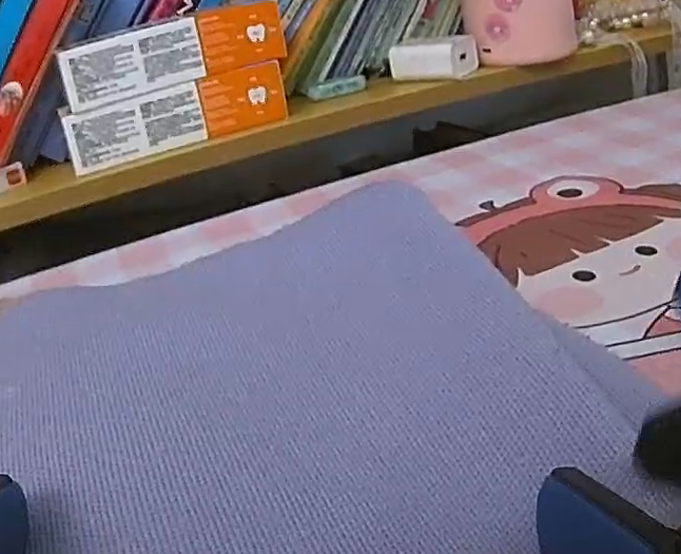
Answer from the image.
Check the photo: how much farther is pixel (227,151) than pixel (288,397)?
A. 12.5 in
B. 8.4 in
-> A
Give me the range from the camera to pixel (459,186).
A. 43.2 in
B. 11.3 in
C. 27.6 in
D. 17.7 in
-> D
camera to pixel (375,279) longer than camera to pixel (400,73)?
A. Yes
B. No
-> B
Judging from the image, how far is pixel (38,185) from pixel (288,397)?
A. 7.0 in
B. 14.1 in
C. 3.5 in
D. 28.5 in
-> B
